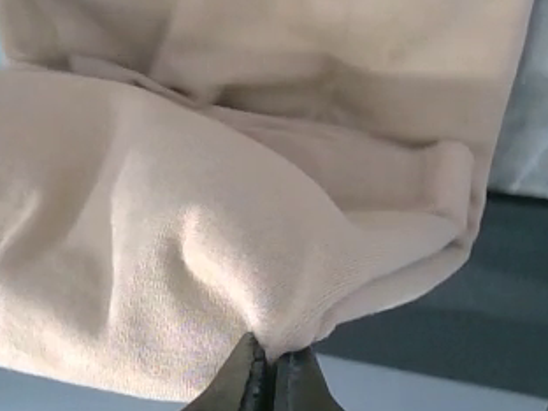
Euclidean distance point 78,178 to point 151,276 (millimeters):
50
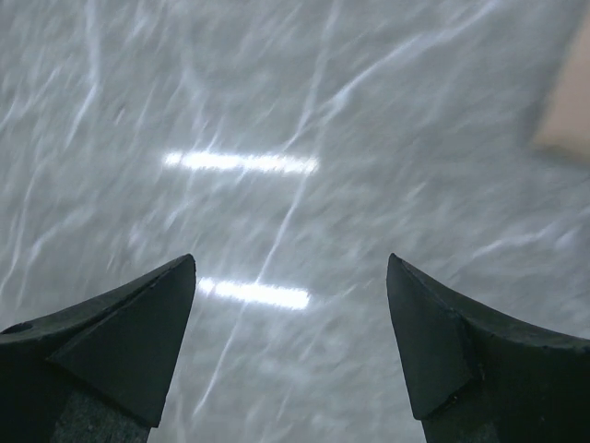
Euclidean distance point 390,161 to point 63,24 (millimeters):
378
